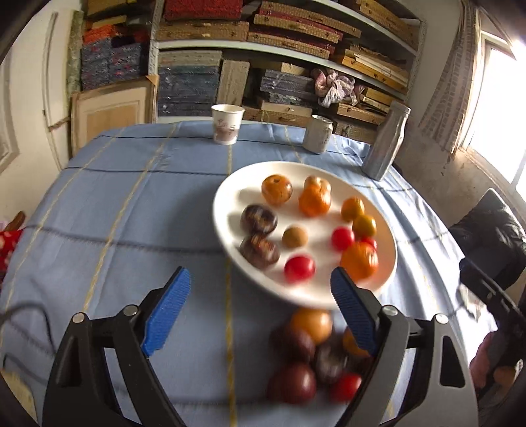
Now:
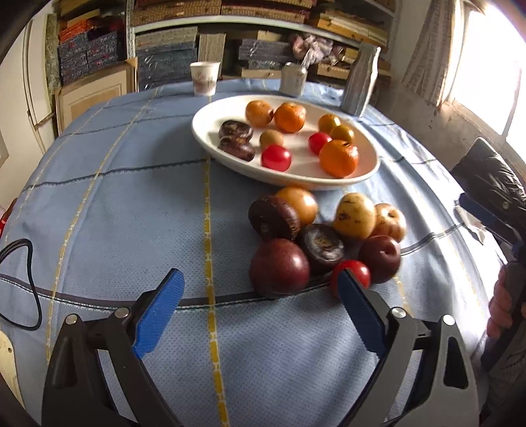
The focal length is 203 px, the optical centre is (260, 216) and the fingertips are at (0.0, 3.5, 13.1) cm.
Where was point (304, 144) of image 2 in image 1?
[327, 234]
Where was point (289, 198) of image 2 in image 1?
[308, 324]
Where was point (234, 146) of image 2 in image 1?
[260, 255]
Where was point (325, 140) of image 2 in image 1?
[349, 239]
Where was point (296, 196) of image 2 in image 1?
[314, 322]
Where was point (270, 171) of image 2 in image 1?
[292, 292]
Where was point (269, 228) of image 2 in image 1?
[286, 351]
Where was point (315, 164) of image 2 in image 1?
[335, 264]
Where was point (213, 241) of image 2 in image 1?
[234, 352]
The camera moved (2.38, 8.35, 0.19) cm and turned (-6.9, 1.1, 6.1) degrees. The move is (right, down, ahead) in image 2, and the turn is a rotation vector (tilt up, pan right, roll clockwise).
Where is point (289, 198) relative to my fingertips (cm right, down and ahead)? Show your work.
In image 1: (308, 324)
Lens distortion: too large to triangulate
Estimated depth ≈ 16.1 cm
Right of the camera = (x - centre x) · depth / focal length = (289 - 260) · 16.1 / 203 = 2.3 cm
Down from the camera = (y - centre y) · depth / focal length = (198 - 216) · 16.1 / 203 = -1.4 cm
Offset = (right, down, depth) - fingertips = (2.3, -1.4, 16.1) - (0.0, 3.5, 13.1) = (2.3, -4.9, 3.0) cm
Would the fingertips close on that exact spot? no
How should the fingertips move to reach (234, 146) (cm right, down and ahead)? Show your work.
In image 1: (260, 255)
Lens distortion: small
Without the rotation = (260, 255) rotated by (6.9, -1.1, -6.1) degrees = (259, 230)
Parallax in y = 230 - 146 = 84 px
Pixels from centre = 230 - 216 = 14 px
Depth = (focal length · move down - pixels from centre · move ahead) / parallax = (203 · 8.35 - 14 · 0.19) / 84 = (1695.05 - 2.66) / 84 = 1692.39 / 84 = 20.1 cm
Right of the camera ≈ -2.6 cm
Down from the camera ≈ -7.4 cm
Offset = (right, down, depth) - fingertips = (-2.6, -7.4, 20.1) - (0.0, 3.5, 13.1) = (-2.6, -10.9, 7.0) cm
Would the fingertips close on that exact spot? no
